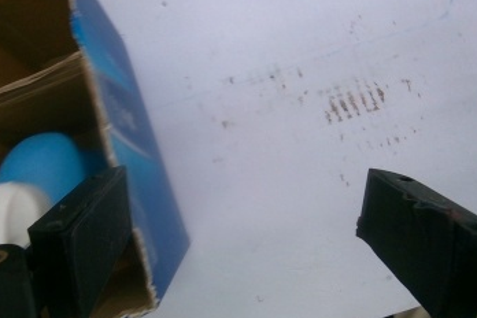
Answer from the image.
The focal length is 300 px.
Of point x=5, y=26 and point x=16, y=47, point x=16, y=47 is lower.
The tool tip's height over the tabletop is 22.2 centimetres.
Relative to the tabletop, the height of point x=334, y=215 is 0.0 centimetres.
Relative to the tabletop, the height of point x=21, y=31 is 6.5 centimetres.
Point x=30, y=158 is 16.6 centimetres above the tabletop.
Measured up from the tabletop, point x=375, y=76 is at 0.0 centimetres.
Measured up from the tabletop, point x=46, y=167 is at 16.6 centimetres.
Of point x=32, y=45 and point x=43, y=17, point x=43, y=17 is higher.
